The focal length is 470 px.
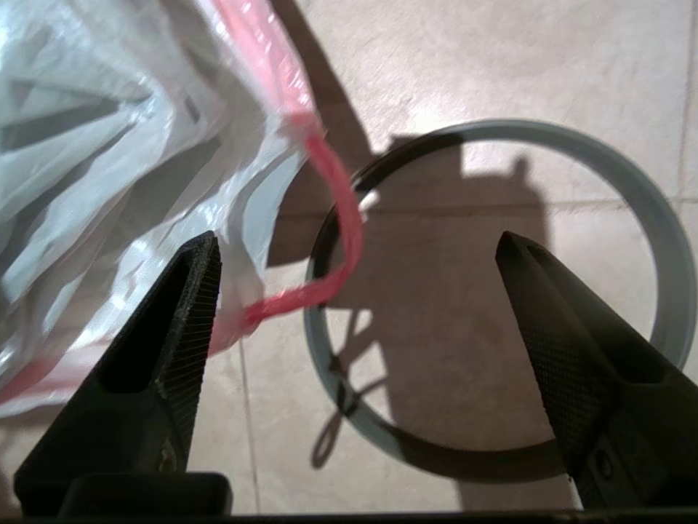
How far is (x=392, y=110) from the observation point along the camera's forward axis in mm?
316

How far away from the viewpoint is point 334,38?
0.309 meters

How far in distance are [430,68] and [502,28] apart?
4.9cm

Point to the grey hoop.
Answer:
(672,292)

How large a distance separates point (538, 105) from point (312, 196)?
16.0 cm

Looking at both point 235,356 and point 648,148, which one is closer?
point 648,148

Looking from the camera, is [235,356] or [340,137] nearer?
[340,137]

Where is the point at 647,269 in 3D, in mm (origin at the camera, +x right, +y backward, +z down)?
(199, -321, 5)

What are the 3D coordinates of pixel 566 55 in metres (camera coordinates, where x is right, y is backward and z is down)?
(0.135, -0.296, -0.128)

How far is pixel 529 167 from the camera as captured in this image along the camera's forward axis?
315mm

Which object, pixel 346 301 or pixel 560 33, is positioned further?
pixel 346 301

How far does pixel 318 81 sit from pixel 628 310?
0.264 m

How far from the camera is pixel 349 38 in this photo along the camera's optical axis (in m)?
0.308

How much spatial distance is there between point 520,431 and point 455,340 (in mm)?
88

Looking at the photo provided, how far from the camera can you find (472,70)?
1.000 ft

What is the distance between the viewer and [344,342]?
0.358 m

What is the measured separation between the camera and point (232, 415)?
0.383 metres

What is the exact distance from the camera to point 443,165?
0.322m
